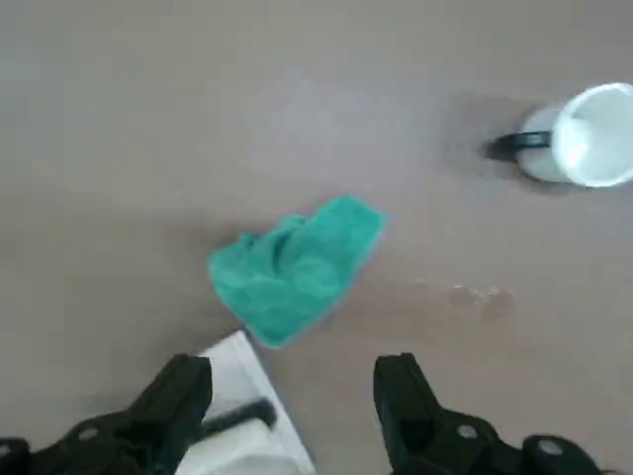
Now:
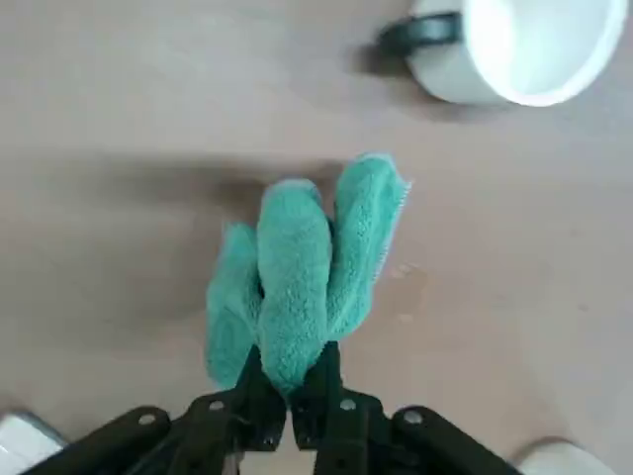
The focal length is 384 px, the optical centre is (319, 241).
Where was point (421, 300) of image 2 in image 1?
[507, 316]
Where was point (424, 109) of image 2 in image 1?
[523, 183]
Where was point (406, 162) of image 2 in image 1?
[506, 216]
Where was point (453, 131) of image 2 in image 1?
[542, 200]
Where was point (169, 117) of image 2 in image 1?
[367, 171]
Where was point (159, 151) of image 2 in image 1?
[358, 189]
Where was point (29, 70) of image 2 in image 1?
[305, 140]
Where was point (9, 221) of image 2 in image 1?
[271, 216]
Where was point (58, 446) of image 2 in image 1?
[256, 360]
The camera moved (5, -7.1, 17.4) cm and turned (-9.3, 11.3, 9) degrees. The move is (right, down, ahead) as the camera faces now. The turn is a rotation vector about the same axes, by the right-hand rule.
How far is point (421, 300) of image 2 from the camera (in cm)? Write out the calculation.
Match in image 1: (507, 316)
Lens distortion: small
With the camera's turn undone = (507, 316) rotated by (9.3, -11.3, -9) degrees = (423, 228)
Shift in y = 228 - 300 = -72 px
Pixels from centre = 228 - 241 = -13 px
Depth = (focal length · move down - pixels from centre · move ahead) / shift = (384 · (-7.1) - (-13) · 17.4) / (-72) = (-2726.4 - (-226.2)) / (-72) = -2500.2 / (-72) = 34.7 cm
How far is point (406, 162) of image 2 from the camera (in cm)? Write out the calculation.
Match in image 1: (506, 216)
Lens distortion: small
With the camera's turn undone = (506, 216) rotated by (9.3, -11.3, -9) degrees = (413, 134)
Shift in y = 134 - 162 = -28 px
Pixels from centre = 134 - 241 = -107 px
Depth = (focal length · move down - pixels from centre · move ahead) / shift = (384 · (-7.1) - (-107) · 17.4) / (-28) = (-2726.4 - (-1861.8)) / (-28) = -864.6 / (-28) = 30.9 cm
